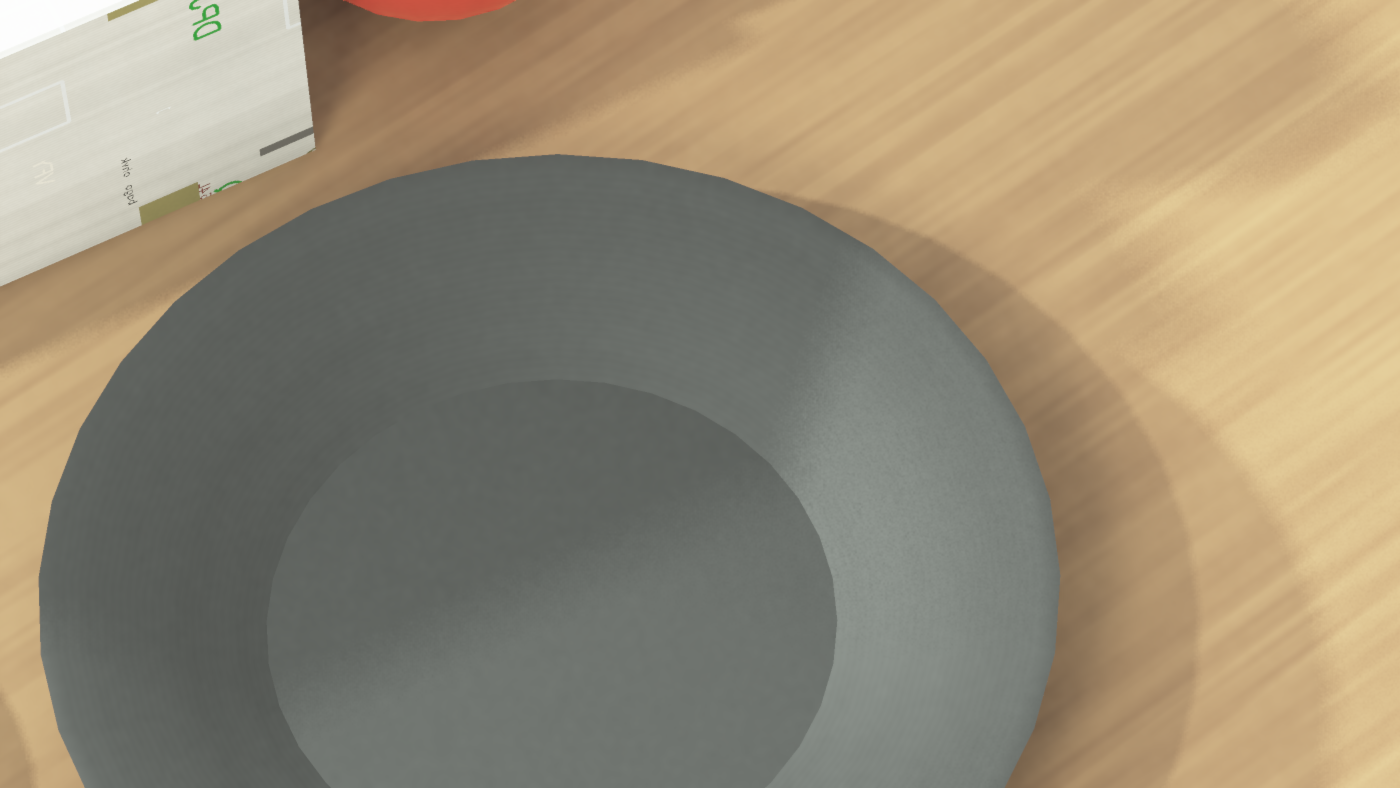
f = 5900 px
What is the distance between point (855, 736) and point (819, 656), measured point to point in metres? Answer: Around 0.019 metres
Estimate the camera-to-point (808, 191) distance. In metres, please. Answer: Around 1.075 metres
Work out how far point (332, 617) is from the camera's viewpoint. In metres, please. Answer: Around 1.024 metres
